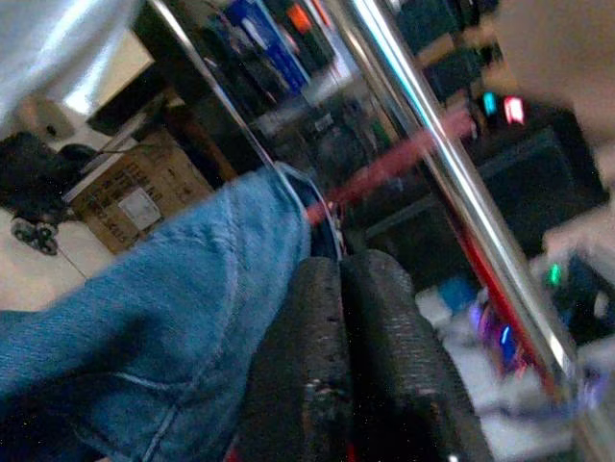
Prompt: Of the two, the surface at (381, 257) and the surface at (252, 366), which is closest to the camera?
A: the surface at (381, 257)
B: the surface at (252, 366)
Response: B

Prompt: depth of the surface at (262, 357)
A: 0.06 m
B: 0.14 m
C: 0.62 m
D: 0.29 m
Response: A

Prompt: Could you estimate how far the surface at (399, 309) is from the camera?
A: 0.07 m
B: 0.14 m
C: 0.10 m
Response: A

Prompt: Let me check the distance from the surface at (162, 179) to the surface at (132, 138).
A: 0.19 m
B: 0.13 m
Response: B

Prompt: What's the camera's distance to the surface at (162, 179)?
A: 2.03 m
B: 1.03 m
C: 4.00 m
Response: B

